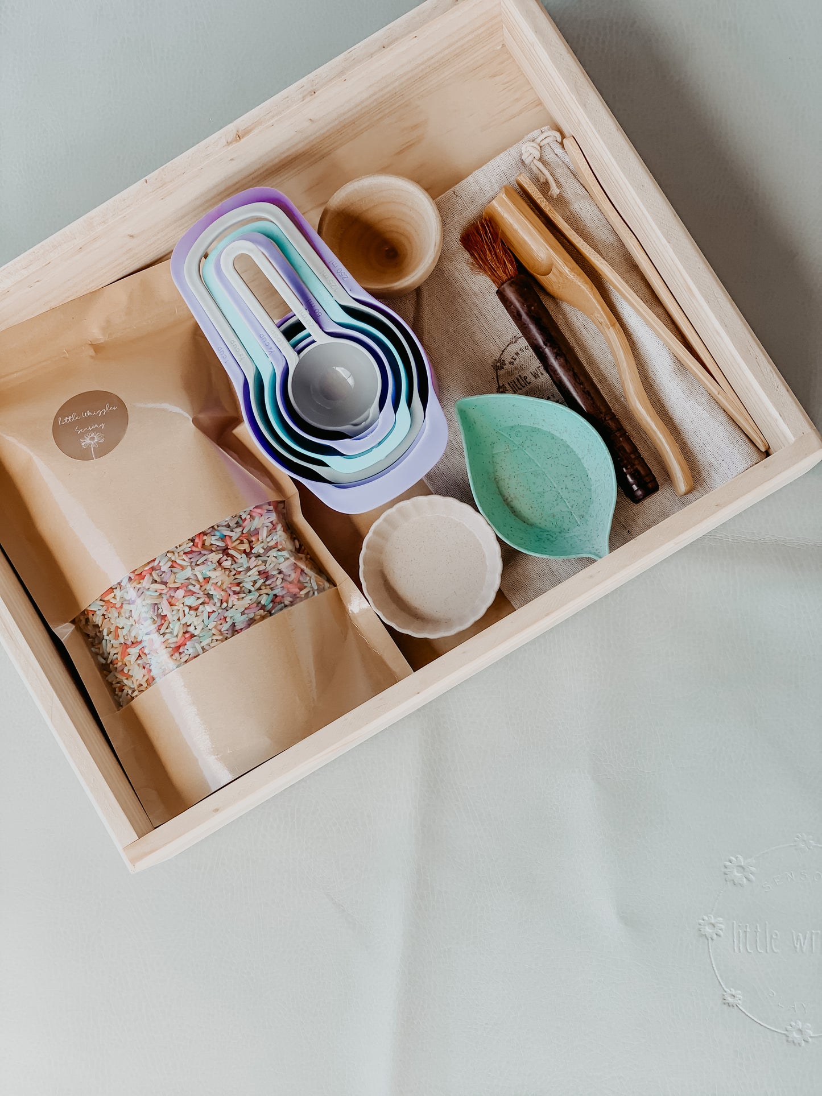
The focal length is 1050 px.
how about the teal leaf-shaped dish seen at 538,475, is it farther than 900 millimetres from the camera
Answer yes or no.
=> no
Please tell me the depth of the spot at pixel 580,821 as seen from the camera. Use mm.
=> 542 millimetres
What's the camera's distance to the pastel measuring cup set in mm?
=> 484 millimetres
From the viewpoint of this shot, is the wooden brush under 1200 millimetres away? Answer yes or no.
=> yes
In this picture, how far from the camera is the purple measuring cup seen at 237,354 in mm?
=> 479 millimetres
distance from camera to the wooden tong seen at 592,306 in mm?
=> 501 millimetres
